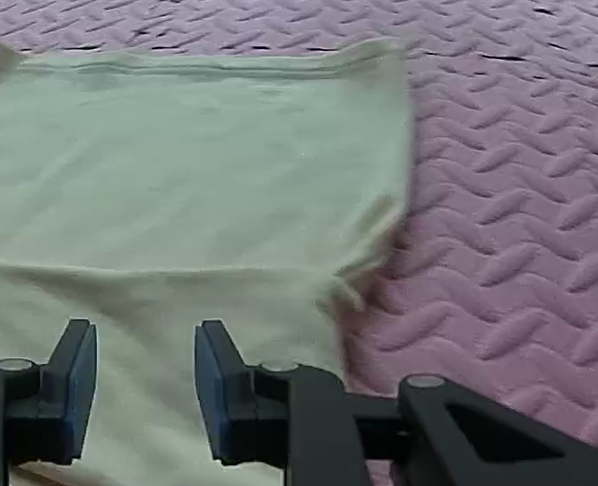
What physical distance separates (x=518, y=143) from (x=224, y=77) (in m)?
0.18

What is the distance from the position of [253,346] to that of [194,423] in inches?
1.28

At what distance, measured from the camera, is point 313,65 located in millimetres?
387

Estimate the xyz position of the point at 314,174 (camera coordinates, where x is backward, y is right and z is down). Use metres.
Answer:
(-0.315, 0.007, -0.032)

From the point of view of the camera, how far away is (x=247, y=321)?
0.23 metres

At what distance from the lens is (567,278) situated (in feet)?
0.87

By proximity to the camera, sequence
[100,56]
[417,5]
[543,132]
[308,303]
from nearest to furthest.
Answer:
[308,303]
[543,132]
[100,56]
[417,5]

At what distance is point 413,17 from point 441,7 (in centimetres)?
2.8

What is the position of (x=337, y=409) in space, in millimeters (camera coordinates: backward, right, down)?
(-88, 6, 22)

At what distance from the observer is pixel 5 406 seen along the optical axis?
3.25 inches

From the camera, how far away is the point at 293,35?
0.43 metres

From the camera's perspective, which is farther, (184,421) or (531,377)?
(531,377)

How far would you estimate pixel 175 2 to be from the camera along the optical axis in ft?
1.61

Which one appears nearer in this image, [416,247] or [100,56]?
[416,247]

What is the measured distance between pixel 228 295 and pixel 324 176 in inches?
3.87

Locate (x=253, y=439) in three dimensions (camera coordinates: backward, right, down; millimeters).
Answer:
(-96, -6, 29)

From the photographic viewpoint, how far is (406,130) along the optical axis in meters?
0.33

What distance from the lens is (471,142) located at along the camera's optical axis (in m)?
0.34

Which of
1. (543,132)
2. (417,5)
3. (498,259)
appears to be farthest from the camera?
(417,5)

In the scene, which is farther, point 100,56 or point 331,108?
point 100,56

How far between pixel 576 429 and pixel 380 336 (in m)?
0.08

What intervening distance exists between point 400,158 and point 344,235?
5.6cm

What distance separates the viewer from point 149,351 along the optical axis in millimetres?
224
